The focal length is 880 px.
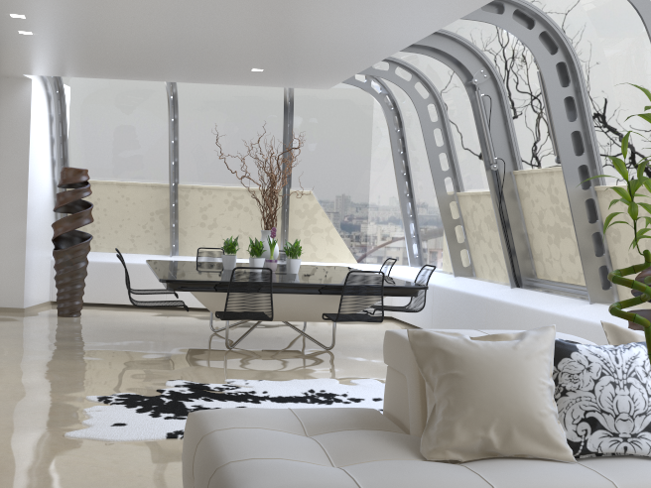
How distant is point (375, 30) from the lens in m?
7.15

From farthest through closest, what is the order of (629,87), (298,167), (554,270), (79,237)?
(298,167) > (79,237) > (554,270) > (629,87)

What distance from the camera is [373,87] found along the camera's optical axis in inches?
456

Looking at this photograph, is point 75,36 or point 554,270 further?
point 554,270

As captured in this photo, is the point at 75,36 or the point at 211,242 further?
the point at 211,242

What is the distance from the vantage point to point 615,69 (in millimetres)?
6866

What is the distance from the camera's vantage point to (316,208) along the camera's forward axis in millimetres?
12232

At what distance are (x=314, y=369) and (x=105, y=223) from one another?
5559mm

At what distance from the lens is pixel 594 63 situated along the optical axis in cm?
712

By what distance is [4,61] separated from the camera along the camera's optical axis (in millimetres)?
9664

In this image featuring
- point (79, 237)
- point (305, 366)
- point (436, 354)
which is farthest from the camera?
point (79, 237)

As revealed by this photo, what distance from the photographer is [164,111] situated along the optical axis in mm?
11922

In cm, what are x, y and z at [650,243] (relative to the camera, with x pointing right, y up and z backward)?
(256, 0, -689)

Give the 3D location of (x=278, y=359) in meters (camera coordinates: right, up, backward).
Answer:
(-0.44, -1.09, -8.32)

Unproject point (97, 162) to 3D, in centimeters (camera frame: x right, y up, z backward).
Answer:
(-313, 113, -1216)

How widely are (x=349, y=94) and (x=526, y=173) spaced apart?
3.75 metres

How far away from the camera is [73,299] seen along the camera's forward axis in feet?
35.4

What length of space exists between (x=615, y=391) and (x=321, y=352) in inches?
221

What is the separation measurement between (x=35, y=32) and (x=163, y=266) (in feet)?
8.98

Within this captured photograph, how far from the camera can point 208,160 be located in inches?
477

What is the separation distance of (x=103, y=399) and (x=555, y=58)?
4532 mm

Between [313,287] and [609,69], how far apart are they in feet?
10.3

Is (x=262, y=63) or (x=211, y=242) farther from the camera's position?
(x=211, y=242)
